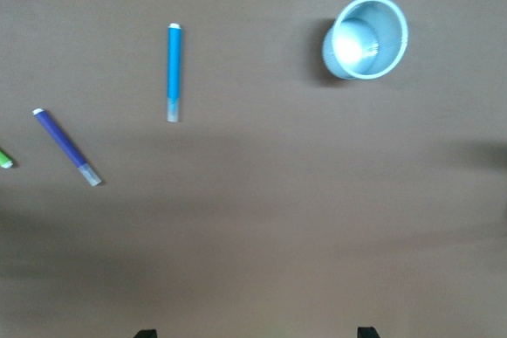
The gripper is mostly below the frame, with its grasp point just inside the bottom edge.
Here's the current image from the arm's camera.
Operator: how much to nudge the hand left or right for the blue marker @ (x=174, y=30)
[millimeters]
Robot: left by 130
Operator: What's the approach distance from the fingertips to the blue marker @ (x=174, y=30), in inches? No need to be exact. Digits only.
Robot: 13
